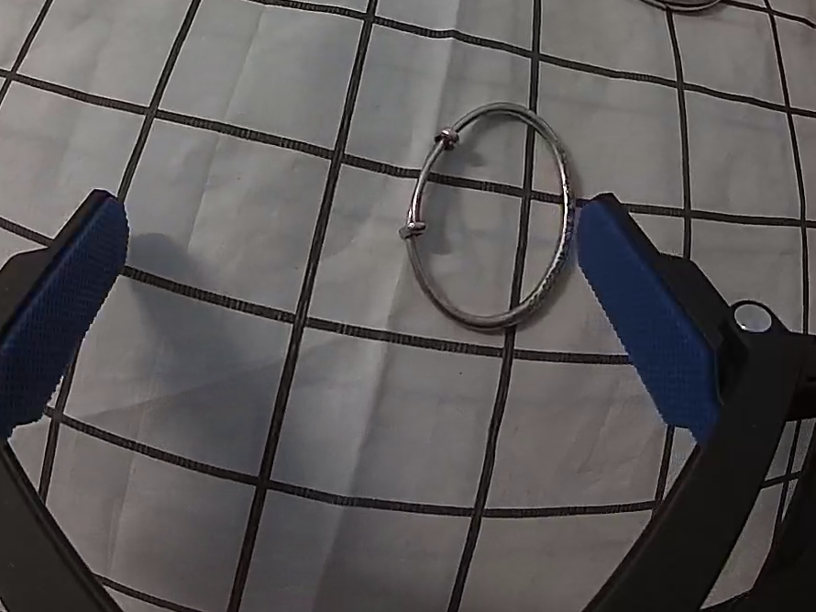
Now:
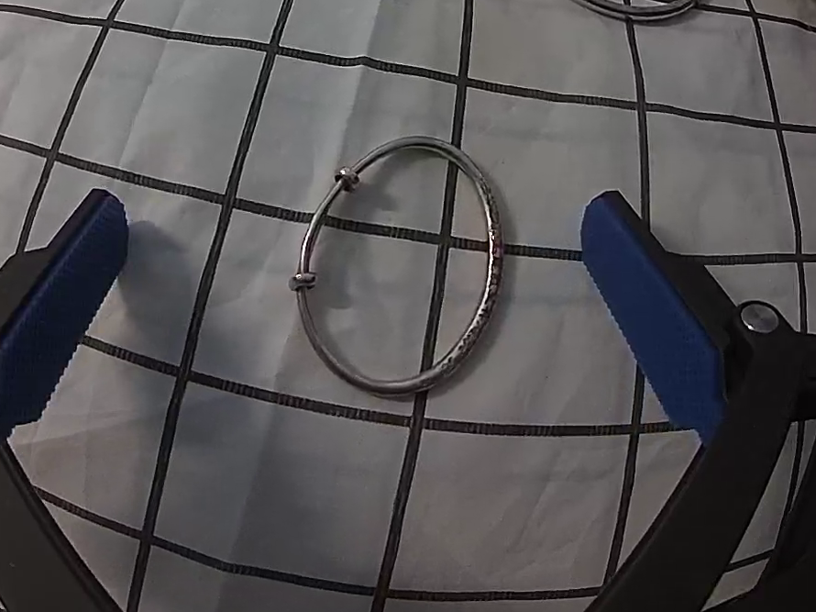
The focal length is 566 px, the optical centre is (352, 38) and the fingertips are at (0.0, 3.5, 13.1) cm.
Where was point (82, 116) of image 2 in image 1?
[181, 75]
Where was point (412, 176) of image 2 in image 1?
[498, 137]
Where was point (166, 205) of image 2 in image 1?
[276, 160]
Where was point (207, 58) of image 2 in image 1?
[308, 23]
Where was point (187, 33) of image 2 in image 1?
out of view
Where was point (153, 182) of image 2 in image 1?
[266, 137]
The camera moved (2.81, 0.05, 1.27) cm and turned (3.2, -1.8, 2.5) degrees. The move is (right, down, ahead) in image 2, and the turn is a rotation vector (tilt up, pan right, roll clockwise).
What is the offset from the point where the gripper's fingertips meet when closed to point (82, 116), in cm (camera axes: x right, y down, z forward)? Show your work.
In image 1: (181, 75)
Lens distortion: too large to triangulate
Estimated depth ≈ 12.6 cm
Right of the camera ≈ -6.6 cm
Down from the camera ≈ 1.9 cm
Offset = (right, down, depth) - fingertips = (-6.6, 1.9, 12.6) - (0.0, 3.5, 13.1) = (-6.6, -1.6, -0.5) cm
Between the fingers? no
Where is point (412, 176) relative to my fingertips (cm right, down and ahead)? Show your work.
In image 1: (498, 137)
Lens distortion: small
With the camera's turn undone = (498, 137) rotated by (-3.2, 1.8, -2.5) degrees = (524, 164)
Disparity in x = 524 - 412 = 112 px
Pixels from centre = 524 - 352 = 172 px
Depth = (focal length * move right - pixels from centre * move ahead) / disparity = (566 * 2.81 - 172 * 1.27) / 112 = (1590.46 - 218.44) / 112 = 1372.02 / 112 = 12.3 cm
Right of the camera = (x - centre x) * depth / focal length = (412 - 352) * 12.3 / 566 = 1.3 cm
Down from the camera = (y - centre y) * depth / focal length = (176 - 38) * 12.3 / 566 = 3.0 cm
Offset = (right, down, depth) - fingertips = (1.3, 3.0, 12.3) - (0.0, 3.5, 13.1) = (1.3, -0.5, -0.8) cm
Between the fingers? yes
